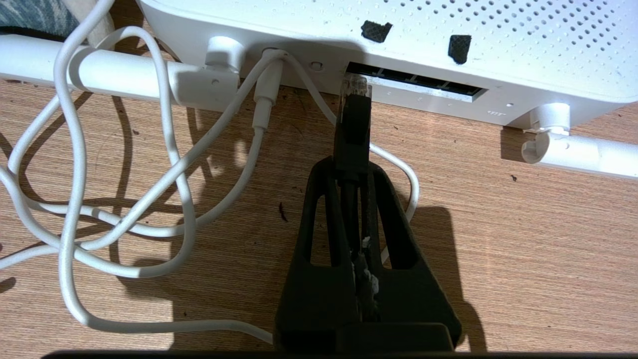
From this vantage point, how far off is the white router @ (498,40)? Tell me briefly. Depth: 12.0 cm.
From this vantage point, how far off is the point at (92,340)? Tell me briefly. Depth: 11.3 cm.
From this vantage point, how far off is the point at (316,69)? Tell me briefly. Depth: 13.0 cm.
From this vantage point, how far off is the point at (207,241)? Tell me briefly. Depth: 12.6 cm.
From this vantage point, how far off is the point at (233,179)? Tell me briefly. Depth: 13.3 cm.
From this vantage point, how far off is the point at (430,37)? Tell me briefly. Depth: 11.7 cm.
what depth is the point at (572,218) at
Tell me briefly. Maybe 15.1 cm.
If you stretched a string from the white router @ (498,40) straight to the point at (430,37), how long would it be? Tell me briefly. Roughly 2.7 cm.
